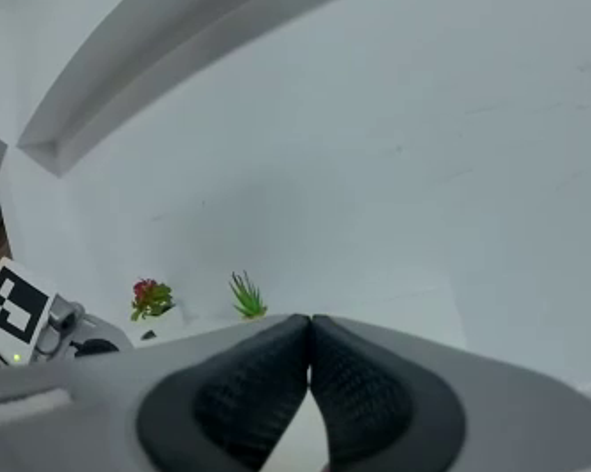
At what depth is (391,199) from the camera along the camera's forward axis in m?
0.450

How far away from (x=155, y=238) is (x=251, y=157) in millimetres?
394

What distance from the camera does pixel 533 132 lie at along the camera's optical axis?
12.83 inches

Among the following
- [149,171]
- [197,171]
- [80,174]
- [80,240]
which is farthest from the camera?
[80,240]

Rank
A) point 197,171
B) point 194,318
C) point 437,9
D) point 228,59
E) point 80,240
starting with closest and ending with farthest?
point 437,9 < point 228,59 < point 197,171 < point 194,318 < point 80,240

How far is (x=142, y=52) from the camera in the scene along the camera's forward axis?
1.873 feet

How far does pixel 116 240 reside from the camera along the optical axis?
807 mm

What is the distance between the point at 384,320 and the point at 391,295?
6.8cm

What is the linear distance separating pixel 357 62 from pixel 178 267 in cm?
65.4

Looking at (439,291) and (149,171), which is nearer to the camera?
(439,291)

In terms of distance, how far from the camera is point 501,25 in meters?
0.288

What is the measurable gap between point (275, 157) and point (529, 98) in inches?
18.80

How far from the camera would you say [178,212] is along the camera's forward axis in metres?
0.653

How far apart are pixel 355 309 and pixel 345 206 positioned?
0.206m

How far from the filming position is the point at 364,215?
47.7cm

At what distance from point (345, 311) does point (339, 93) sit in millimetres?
423

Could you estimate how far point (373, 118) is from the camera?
0.421 m

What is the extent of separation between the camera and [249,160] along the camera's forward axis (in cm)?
53.6

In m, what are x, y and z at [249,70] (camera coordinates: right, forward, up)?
(-0.101, 0.483, 0.340)

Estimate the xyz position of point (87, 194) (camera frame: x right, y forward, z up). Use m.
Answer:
(-0.751, 0.831, 0.120)

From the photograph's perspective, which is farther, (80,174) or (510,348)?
(80,174)

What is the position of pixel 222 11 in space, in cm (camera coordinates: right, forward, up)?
(-17.6, 46.6, 50.0)

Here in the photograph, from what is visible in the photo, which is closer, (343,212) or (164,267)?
(343,212)
